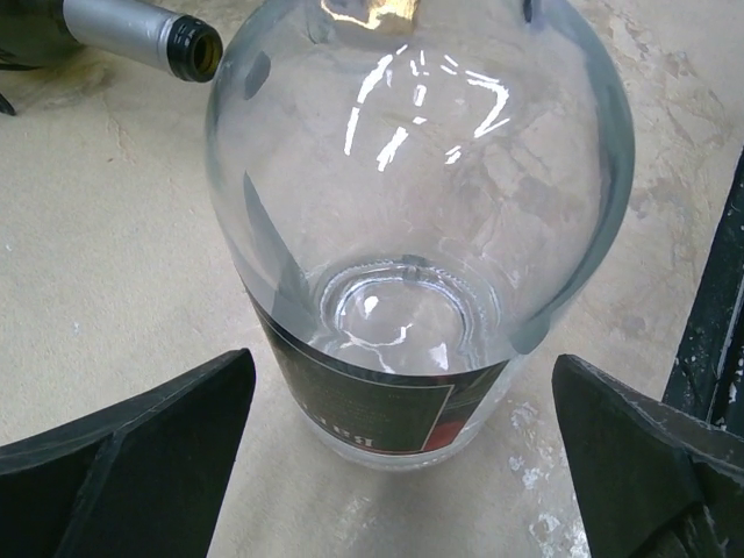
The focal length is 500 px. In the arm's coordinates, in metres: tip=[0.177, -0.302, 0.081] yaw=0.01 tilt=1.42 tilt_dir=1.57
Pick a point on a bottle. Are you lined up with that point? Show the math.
Bottle: at (31, 31)
Spot straight below the gripper: (396, 434)
Error right in the image ~ -0.187 m
Error up in the image ~ 0.174 m
Image right, in the arm's axes = (cos(yaw), sin(yaw)) = (cos(0.01), sin(0.01)) = (1.000, 0.010)
Image up, in the arm's axes = (-sin(yaw), cos(yaw)) = (-0.010, 1.000)
Move = error right * image right + error up * image up = -0.187 * (1.000, 0.010) + 0.174 * (-0.010, 1.000) = (-0.189, 0.172) m
Target = tip + move = (0.177, -0.302) + (-0.189, 0.172) = (-0.012, -0.130) m
Distance to move = sqrt((-0.189)**2 + 0.172**2) = 0.256 m
Lined up (within 0.02 m)? 0.256 >= 0.02, so no
